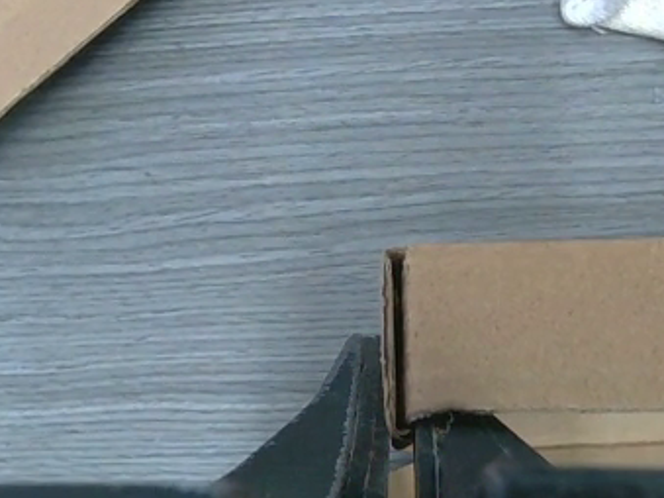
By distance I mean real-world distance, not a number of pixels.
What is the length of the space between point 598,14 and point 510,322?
0.401ft

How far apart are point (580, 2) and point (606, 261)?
0.118 meters

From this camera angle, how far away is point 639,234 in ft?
0.606

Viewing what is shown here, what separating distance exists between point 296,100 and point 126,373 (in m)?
0.083

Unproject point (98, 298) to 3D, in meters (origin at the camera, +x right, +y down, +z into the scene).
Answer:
(-0.060, 0.013, 0.205)

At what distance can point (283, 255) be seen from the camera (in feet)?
0.654

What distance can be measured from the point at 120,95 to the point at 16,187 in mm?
37

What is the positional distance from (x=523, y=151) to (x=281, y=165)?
6.3cm

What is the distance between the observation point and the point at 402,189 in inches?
7.78

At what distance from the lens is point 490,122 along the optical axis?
7.77 inches

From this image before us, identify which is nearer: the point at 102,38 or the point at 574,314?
the point at 574,314

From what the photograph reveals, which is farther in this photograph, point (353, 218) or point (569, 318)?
point (353, 218)

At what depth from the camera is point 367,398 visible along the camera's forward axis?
11.2cm

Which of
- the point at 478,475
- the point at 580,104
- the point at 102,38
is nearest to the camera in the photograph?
the point at 478,475

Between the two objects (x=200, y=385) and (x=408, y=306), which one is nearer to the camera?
(x=408, y=306)

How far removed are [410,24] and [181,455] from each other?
12.6 centimetres

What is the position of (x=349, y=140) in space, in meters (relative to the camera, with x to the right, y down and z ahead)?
(0.005, -0.028, 0.203)

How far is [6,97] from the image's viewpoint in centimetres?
20.4

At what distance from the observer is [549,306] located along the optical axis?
0.322 ft

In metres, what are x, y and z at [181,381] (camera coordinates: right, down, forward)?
(-0.037, 0.033, 0.197)

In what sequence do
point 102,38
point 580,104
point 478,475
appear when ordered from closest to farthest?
point 478,475
point 580,104
point 102,38

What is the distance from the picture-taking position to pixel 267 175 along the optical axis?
205 mm

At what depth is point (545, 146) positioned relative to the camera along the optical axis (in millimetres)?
193
